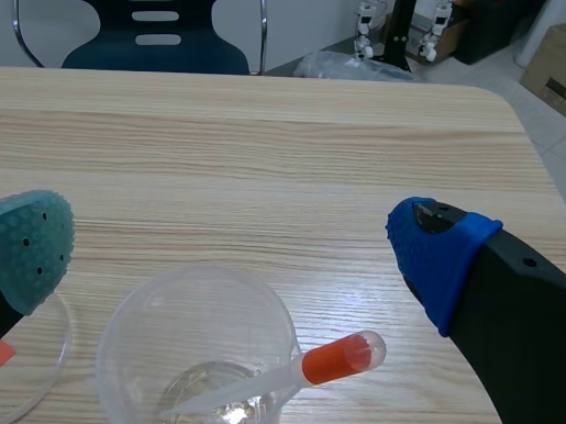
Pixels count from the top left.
Input: Given pixel (78,359) and pixel (461,250), return the one farther from the camera. Answer in a sentence.
Output: Of pixel (78,359) and pixel (461,250), the more distant from the viewpoint is pixel (78,359).
Input: Say whether pixel (54,1) sits closer to the lens than pixel (557,140) does. Return a boolean.
Output: True
Input: Where in the image do you see the pipette, and how far from the camera (in centimeters)?
Output: (297,371), 15.2 cm
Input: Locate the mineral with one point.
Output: I don't see any mineral in this image.
